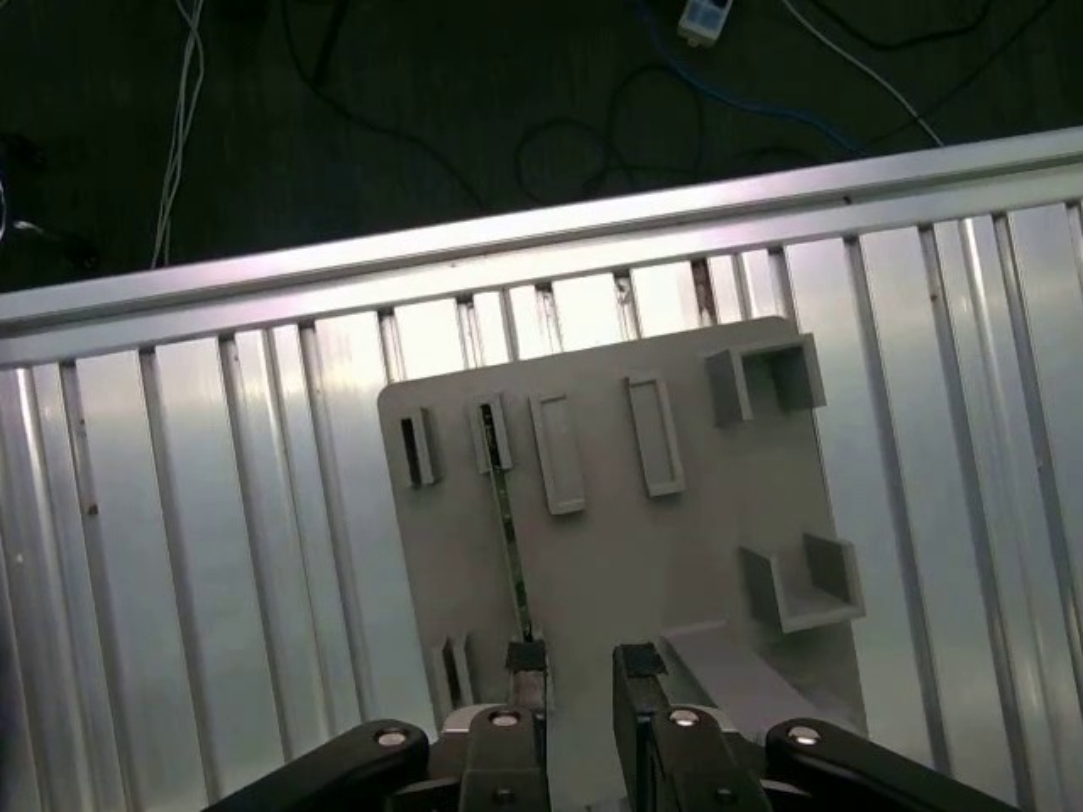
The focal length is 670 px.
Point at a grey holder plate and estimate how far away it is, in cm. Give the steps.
Pixel: (660, 457)
Edge pixels: (417, 608), (832, 530)
Size in pixels = sqrt((832 - 417)**2 + (608 - 530)**2) = 422 px
True size ~ 20.7 cm
Distance from the camera = focal length * true size / size in pixels = 670 * 20.7 / 422 = 32.9 cm
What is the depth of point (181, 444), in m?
0.329
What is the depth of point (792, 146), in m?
1.193
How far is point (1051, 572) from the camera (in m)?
0.338
